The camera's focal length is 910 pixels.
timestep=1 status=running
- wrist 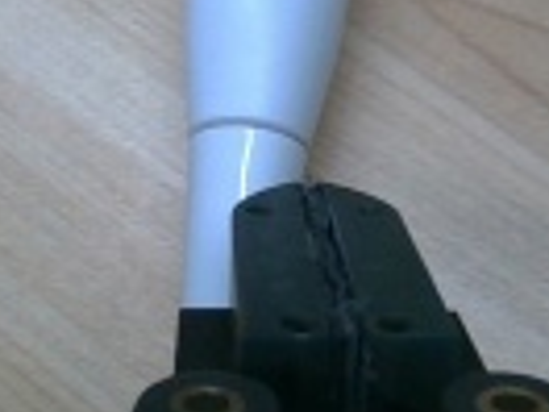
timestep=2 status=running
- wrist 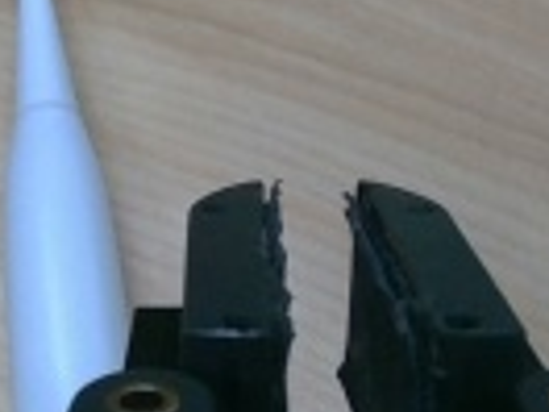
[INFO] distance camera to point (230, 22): 246 mm
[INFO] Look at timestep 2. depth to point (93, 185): 201 mm
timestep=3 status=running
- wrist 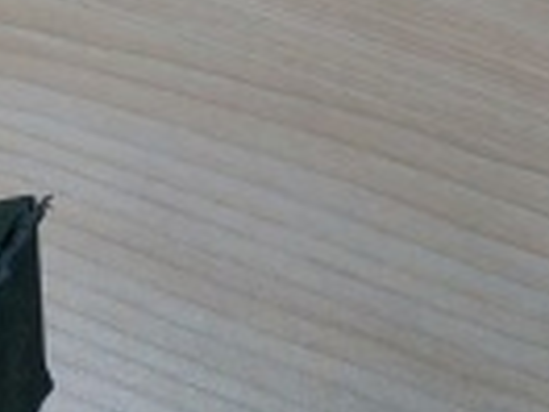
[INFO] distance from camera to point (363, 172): 182 mm
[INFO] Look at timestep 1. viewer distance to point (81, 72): 142 mm
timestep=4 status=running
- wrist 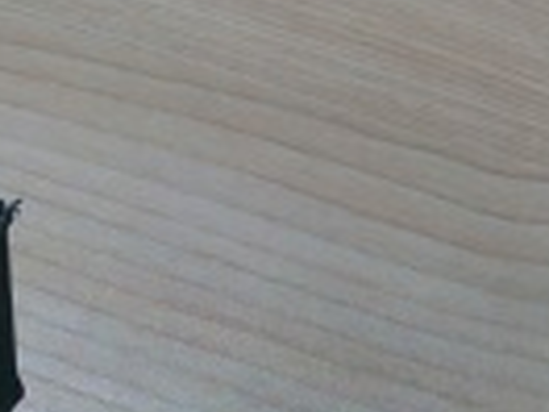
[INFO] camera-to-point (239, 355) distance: 150 mm
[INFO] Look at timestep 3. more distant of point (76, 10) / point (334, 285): point (76, 10)
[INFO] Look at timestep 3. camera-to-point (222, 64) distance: 197 mm
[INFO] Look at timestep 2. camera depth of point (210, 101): 231 mm
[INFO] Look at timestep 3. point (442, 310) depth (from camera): 165 mm
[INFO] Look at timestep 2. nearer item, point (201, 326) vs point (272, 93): point (201, 326)
